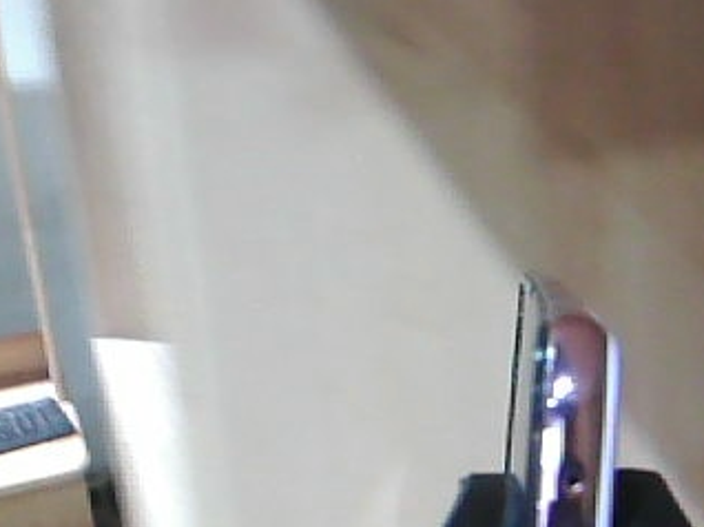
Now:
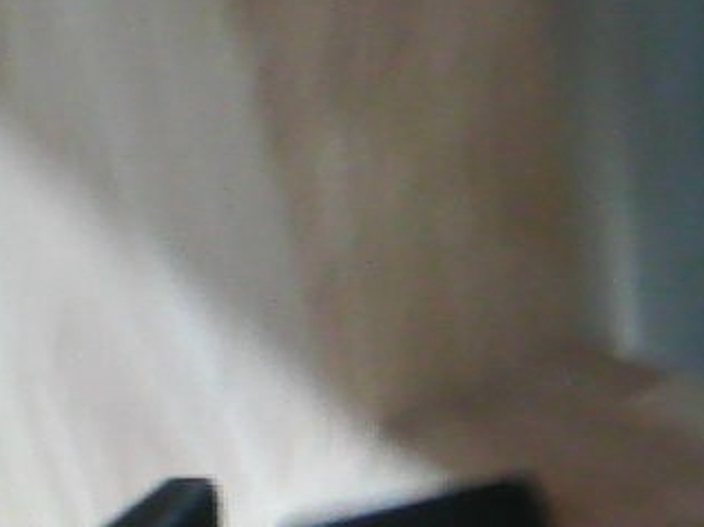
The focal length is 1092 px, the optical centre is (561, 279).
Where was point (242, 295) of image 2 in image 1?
[691, 468]
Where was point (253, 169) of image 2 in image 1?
out of view
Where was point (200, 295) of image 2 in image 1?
[662, 464]
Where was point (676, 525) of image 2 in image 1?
out of view
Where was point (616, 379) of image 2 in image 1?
out of view
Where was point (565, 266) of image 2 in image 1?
out of view
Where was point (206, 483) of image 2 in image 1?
moved
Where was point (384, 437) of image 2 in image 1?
out of view
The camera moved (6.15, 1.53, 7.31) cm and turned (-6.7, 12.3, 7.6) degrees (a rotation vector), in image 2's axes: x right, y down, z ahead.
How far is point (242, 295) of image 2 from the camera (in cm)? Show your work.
In image 1: (691, 468)
Lens distortion: small
Without the rotation = (691, 468) rotated by (6.7, -12.3, -7.6) degrees = (471, 335)
Parallax in x = 471 - 242 = 229 px
Pixels from centre = 471 - 561 = -90 px
Depth = (focal length × move right - pixels from centre × move ahead) / parallax = (1092 × 6.15 - (-90) × 7.31) / 229 = (6715.8 - (-657.9)) / 229 = 7373.7 / 229 = 32.2 cm
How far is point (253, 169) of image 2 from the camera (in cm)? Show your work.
In image 1: out of view, so can't triangulate
Depth by eye ≈ 32.0 cm
